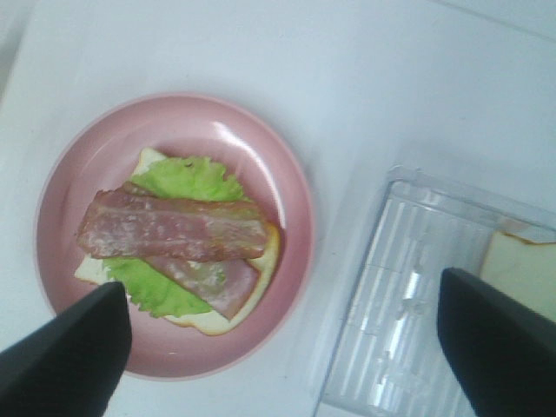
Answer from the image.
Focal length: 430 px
Input: How far off is the spot at column 364, row 179 from whoever took this picture, in inches?
Output: Around 14.0 inches
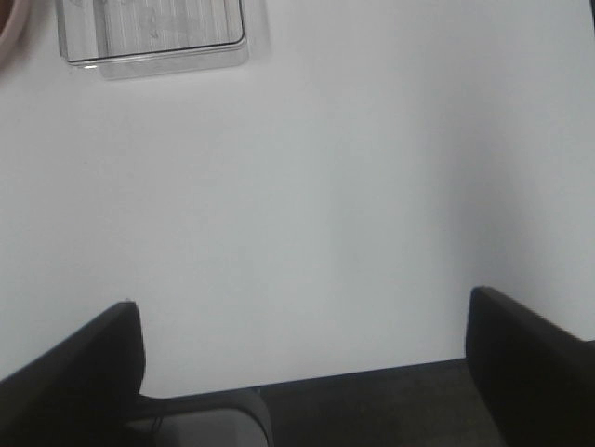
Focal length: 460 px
Input: How far off is the spot at column 272, row 71 from whoever took this picture, in inches?
Output: Around 14.7 inches
